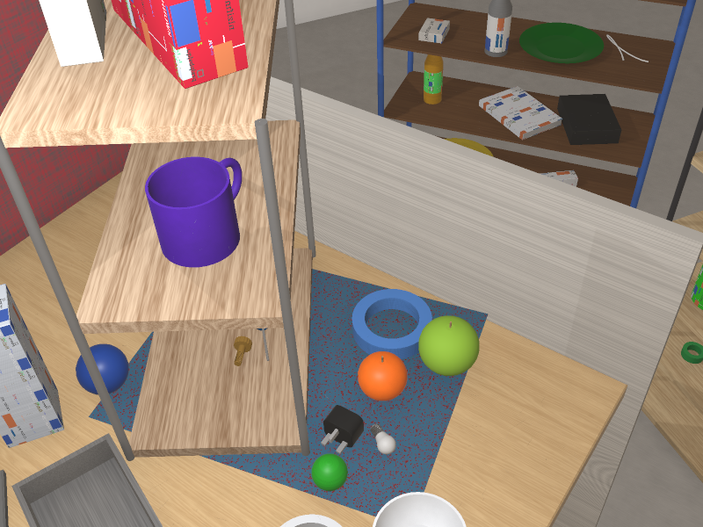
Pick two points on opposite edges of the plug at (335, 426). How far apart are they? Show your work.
True size: about 4.7 cm
Edges: (323, 420), (358, 439)
Apparent size = sqrt((358 - 323)^2 + (439 - 420)^2) = 40 px
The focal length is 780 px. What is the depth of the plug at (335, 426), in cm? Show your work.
Depth = focal length * true size / apparent size = 780 * 4.7 / 40 = 91.7 cm
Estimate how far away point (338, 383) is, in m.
1.040
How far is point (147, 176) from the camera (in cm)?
96.6
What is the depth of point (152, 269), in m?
0.848
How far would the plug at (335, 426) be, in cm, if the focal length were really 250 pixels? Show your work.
Depth = focal length * true size / apparent size = 250 * 4.7 / 40 = 29.4 cm
